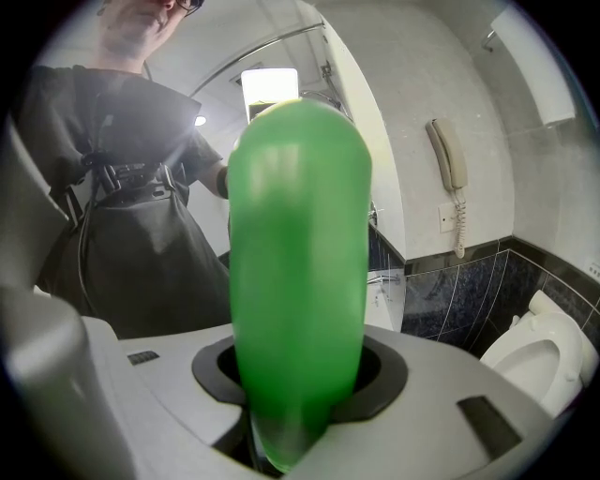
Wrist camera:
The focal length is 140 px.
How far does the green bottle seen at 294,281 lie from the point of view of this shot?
The camera is 4.8 centimetres from the green bottle seen at 294,281.
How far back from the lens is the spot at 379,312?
Approximately 84.6 centimetres.
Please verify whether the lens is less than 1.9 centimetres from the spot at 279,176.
No.
